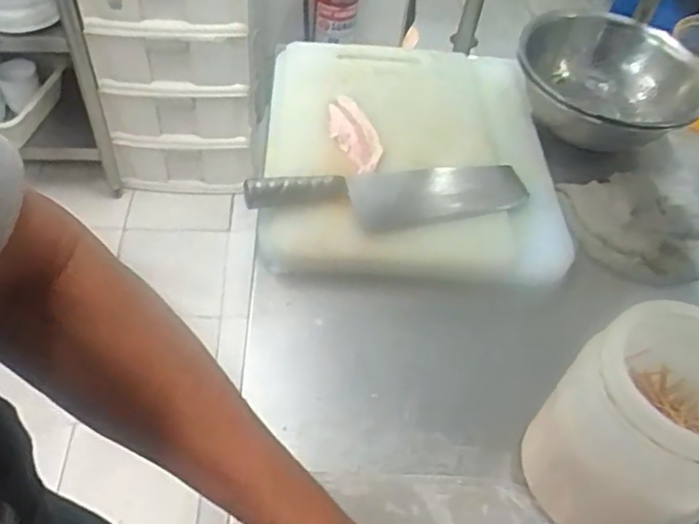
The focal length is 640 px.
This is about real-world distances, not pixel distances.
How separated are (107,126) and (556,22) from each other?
4.102ft

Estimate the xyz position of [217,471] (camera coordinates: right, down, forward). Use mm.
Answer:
(-77, 122, 370)

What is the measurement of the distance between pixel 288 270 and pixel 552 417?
0.298 meters

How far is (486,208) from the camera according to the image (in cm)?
72.5

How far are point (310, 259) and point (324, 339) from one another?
90 millimetres

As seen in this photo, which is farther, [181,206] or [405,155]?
[181,206]

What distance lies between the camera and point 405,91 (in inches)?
36.05

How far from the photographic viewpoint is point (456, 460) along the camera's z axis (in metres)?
0.563

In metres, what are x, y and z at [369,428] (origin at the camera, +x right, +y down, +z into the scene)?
(0.017, 0.148, 0.573)

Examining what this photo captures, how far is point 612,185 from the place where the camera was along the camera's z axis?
785 millimetres

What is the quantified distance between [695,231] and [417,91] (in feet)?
1.306

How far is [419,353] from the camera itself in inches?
24.91

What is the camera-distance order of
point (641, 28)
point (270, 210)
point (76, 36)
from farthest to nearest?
point (76, 36) > point (641, 28) > point (270, 210)

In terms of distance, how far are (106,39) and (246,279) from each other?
2.317ft

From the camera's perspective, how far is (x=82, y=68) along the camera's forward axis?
1549mm

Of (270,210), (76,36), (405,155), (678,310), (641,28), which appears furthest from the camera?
(76,36)

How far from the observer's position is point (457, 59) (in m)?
0.900

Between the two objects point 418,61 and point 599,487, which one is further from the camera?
point 418,61

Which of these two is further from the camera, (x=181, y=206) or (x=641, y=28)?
(x=181, y=206)

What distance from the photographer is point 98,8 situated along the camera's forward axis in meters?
1.457

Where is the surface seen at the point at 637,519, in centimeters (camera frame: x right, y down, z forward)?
(20.7, 18.6, 47.5)

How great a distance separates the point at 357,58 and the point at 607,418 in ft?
2.041

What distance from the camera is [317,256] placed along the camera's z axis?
26.66 inches
